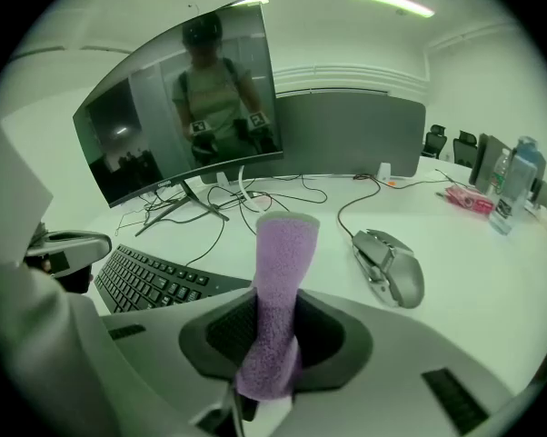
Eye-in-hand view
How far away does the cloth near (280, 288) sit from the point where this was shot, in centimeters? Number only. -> 9.1
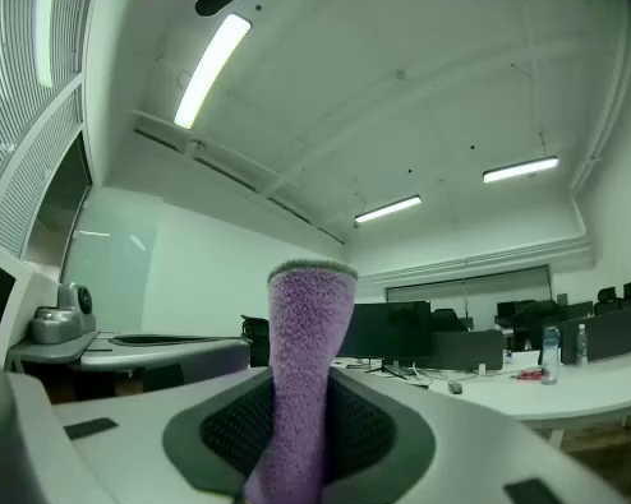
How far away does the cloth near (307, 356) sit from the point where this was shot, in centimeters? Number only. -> 8.6
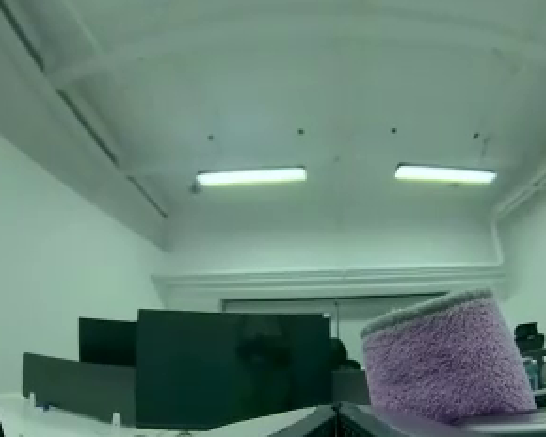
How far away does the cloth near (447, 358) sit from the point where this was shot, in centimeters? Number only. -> 9.0
